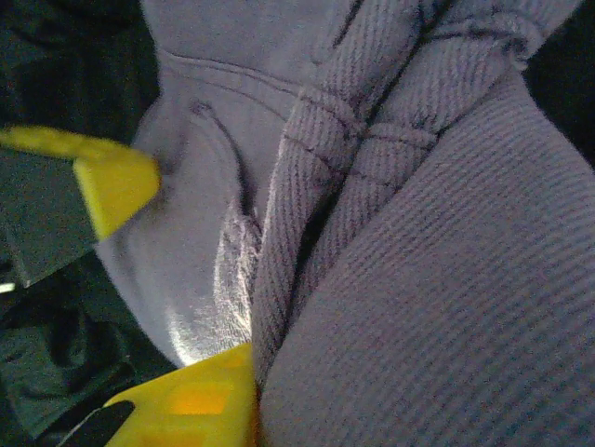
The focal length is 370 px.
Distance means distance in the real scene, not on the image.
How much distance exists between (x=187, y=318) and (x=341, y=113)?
126mm

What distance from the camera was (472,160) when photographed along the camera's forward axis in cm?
6.6

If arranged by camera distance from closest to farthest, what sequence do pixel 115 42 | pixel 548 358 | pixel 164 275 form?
pixel 548 358, pixel 164 275, pixel 115 42

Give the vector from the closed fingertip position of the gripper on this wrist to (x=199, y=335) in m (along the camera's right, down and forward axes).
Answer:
(-0.043, 0.014, 0.069)

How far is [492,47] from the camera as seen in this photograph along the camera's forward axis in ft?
0.230

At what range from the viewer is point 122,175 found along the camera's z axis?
0.155 metres

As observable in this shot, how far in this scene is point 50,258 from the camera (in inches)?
5.88

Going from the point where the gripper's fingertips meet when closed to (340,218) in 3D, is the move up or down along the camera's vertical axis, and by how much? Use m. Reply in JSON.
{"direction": "up", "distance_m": 0.036}

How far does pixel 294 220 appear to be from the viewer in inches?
3.09

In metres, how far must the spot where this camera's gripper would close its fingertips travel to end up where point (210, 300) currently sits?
0.072

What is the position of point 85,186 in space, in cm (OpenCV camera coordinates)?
(-8.2, -1.5, 14.4)

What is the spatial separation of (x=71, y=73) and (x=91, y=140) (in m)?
0.103

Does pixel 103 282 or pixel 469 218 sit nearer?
pixel 469 218

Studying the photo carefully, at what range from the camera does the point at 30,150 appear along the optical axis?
0.137 m

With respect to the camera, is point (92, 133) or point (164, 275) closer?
point (164, 275)

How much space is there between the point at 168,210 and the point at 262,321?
11.6cm

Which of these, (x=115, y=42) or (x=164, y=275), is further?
(x=115, y=42)

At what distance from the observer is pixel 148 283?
19.3cm

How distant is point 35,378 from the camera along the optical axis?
286mm

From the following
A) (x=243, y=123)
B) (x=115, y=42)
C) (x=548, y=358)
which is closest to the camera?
(x=548, y=358)

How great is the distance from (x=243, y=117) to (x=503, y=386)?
0.405 ft

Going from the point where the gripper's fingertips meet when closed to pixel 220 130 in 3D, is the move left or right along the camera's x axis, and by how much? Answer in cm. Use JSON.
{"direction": "left", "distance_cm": 3.1}

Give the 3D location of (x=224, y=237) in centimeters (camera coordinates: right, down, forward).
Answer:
(-2.8, 0.5, 14.7)

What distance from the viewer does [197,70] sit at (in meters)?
0.155

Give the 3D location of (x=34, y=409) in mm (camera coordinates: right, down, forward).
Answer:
(-199, 142, 279)

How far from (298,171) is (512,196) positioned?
0.133ft
